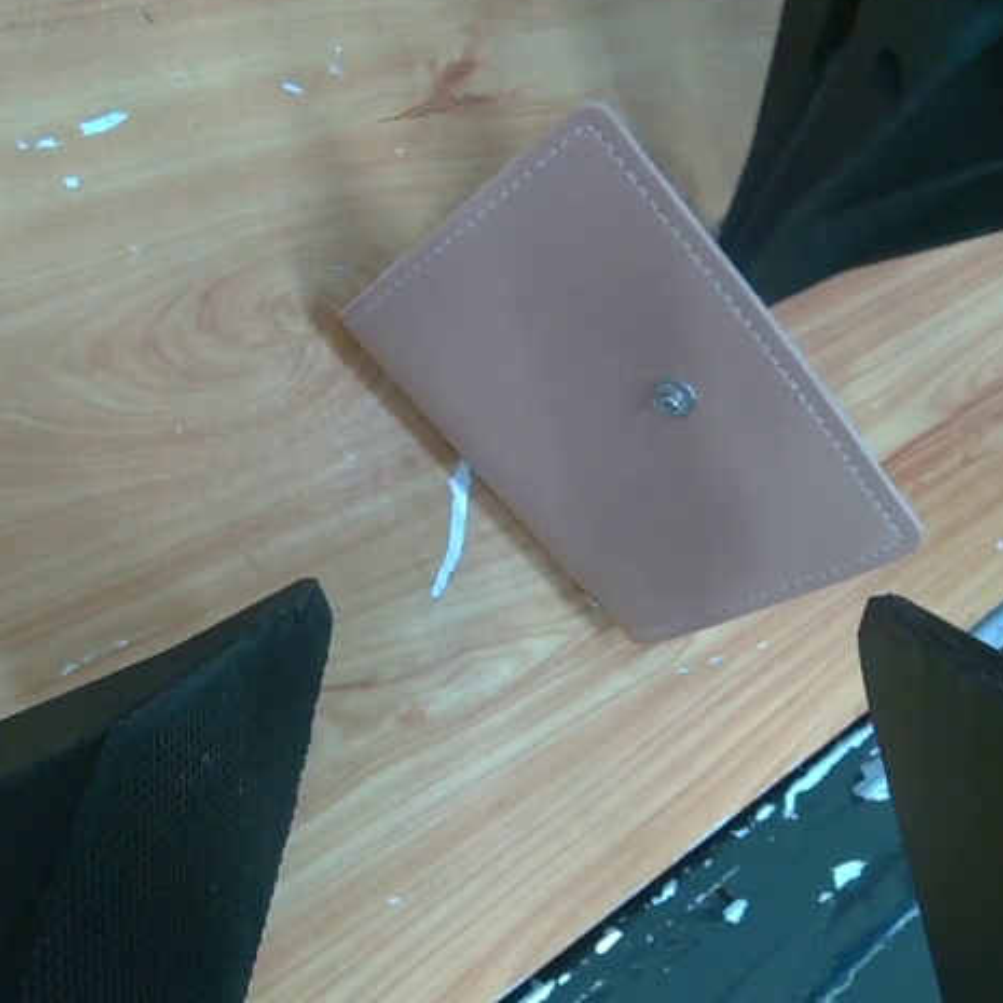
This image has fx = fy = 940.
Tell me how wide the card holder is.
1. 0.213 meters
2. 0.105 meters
2.
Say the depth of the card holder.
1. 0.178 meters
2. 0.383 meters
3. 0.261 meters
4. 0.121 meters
1.
